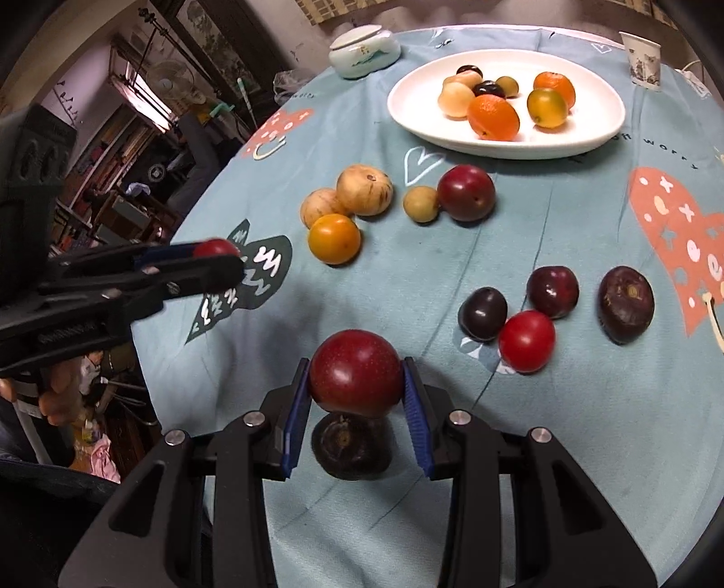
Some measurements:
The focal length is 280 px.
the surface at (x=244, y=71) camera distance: 1107 mm
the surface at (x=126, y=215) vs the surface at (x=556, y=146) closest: the surface at (x=556, y=146)
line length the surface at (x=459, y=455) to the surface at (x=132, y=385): 1758 mm
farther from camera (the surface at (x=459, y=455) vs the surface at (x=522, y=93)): the surface at (x=522, y=93)
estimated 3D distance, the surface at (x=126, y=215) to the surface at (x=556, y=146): 3259 mm
